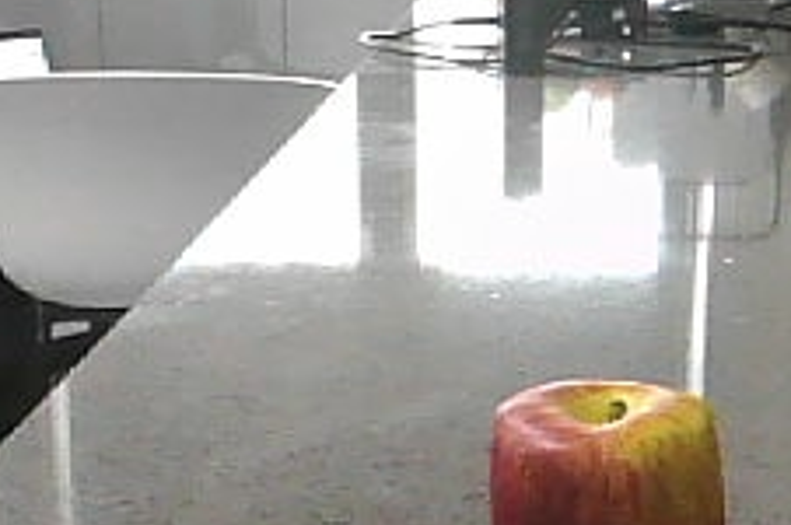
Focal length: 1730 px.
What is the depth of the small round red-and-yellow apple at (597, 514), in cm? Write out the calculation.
True size ≈ 6.4 cm
Edges: (491, 514), (726, 514)
Size in the image = 726 - 491 = 235 px
Depth = focal length × true size / size in the image = 1730 × 6.4 / 235 = 47.1 cm
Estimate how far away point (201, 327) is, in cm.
78.4
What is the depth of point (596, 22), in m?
2.053
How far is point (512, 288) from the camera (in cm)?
86.0
